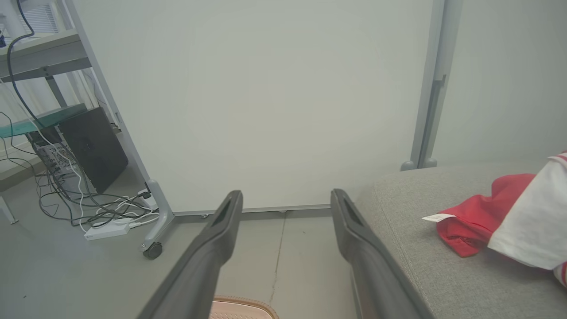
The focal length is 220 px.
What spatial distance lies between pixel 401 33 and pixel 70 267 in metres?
1.40

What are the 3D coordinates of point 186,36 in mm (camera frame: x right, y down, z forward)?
(-273, -395, 599)

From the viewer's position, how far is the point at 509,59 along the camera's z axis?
1.848 ft

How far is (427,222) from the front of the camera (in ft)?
1.07

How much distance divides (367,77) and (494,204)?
493 millimetres

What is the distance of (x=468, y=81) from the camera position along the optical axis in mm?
608

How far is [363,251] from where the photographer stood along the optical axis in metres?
0.07

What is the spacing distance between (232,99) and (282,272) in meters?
0.57

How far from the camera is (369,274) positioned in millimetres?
65

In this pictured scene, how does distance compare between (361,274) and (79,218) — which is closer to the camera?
(361,274)

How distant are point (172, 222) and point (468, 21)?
1262mm

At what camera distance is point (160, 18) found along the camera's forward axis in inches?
22.86

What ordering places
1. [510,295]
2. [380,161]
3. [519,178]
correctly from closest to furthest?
[510,295] → [519,178] → [380,161]

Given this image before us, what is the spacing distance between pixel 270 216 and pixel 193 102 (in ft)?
1.78

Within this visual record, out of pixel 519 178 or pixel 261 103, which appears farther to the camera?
pixel 261 103

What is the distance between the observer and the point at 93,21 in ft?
1.94

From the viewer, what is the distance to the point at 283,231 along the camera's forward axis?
2.843ft

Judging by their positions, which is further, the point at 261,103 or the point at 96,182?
the point at 96,182

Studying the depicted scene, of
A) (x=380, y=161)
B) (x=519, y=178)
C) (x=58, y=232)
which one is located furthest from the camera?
(x=58, y=232)

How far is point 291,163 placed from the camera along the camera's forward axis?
77.6 cm

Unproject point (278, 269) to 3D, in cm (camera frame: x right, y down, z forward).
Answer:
(-1.7, 30.3, 71.1)

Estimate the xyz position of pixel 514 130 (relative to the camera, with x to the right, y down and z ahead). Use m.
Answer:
(0.740, -0.149, 0.663)
